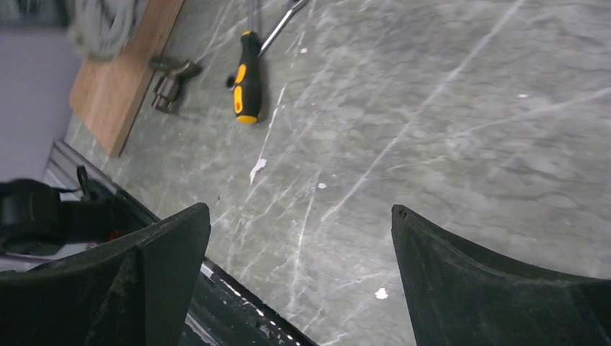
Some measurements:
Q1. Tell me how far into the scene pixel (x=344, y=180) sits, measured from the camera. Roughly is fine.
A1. 0.28m

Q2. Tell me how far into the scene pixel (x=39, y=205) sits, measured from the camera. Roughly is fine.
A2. 0.37m

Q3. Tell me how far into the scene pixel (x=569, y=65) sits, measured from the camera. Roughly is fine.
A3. 0.21m

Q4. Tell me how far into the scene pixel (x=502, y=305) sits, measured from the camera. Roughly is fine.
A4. 0.06m

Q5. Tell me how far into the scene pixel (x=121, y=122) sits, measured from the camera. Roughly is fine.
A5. 0.48m

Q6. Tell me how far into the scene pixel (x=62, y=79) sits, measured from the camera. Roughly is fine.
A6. 0.61m

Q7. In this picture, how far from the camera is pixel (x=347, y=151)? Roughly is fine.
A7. 0.29m

